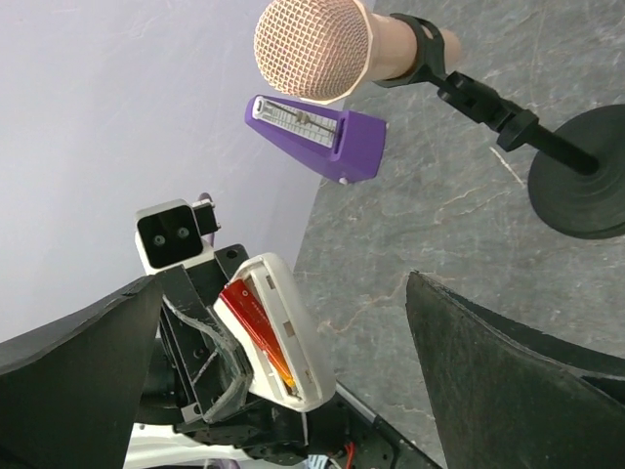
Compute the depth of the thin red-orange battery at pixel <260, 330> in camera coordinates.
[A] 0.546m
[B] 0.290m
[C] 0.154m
[C] 0.154m
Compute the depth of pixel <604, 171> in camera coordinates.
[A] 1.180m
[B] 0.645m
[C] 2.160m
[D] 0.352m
[D] 0.352m
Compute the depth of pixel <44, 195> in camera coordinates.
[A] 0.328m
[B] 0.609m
[B] 0.609m
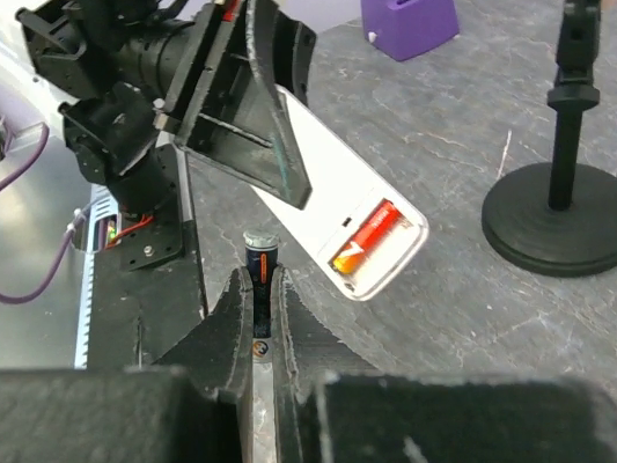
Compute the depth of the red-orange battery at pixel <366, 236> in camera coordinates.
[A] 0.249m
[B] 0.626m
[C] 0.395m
[A] 0.249m
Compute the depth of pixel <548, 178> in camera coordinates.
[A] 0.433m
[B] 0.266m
[A] 0.433m
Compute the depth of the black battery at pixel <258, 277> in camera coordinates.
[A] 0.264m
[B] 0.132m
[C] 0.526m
[B] 0.132m
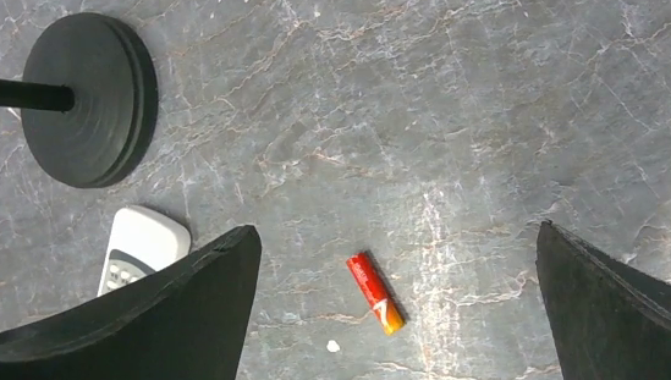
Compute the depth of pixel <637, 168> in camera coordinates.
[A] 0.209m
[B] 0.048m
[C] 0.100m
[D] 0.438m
[A] 0.209m
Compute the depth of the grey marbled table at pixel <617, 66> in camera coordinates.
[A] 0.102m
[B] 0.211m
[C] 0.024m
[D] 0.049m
[B] 0.211m
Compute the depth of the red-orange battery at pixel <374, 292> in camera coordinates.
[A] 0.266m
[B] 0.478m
[A] 0.266m
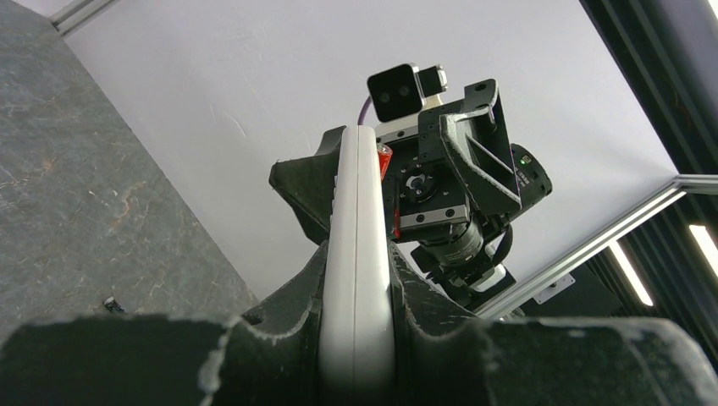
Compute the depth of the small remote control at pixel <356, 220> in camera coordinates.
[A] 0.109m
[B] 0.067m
[A] 0.109m
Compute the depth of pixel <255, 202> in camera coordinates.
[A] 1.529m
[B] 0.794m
[B] 0.794m
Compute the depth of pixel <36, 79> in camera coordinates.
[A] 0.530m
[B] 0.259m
[A] 0.530m
